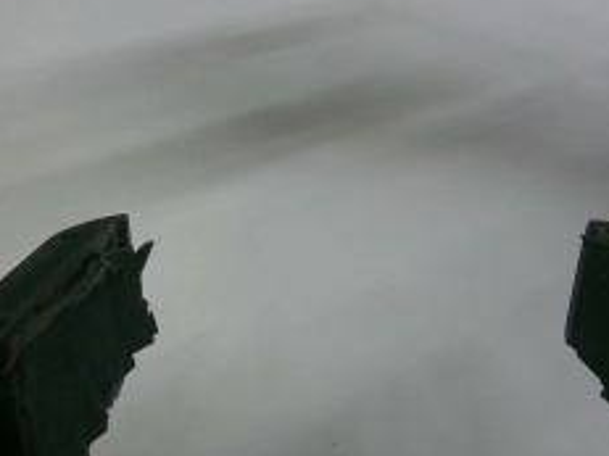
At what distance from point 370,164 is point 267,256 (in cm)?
7.2

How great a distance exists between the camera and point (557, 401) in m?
0.176

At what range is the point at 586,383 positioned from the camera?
18.2 cm

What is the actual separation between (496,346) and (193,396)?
0.325 feet

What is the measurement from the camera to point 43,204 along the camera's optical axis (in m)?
0.221

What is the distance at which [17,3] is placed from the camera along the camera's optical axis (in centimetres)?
34.0

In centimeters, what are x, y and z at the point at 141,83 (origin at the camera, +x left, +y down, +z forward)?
(8.2, -7.3, 28.8)

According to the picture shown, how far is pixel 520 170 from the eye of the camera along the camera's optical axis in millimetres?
260

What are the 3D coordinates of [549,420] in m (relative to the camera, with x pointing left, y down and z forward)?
(-0.074, 0.058, 0.171)

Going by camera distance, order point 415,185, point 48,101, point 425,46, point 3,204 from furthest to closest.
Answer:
1. point 425,46
2. point 48,101
3. point 415,185
4. point 3,204

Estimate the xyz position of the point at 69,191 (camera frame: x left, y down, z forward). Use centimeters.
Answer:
(9.3, -1.5, 22.7)

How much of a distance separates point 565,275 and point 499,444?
0.079 meters

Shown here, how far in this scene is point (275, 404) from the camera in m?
0.168

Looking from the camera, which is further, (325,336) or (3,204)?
(3,204)

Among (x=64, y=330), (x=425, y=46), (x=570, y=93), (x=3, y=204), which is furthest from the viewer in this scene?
(x=425, y=46)

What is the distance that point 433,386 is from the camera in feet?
0.580

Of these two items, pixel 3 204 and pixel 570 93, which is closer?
pixel 3 204

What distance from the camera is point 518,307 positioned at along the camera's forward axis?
202 millimetres

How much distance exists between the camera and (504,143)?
0.274 meters

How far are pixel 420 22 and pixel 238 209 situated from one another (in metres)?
0.210

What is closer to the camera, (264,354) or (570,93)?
(264,354)

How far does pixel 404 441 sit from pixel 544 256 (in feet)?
0.327

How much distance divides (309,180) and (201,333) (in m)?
0.087
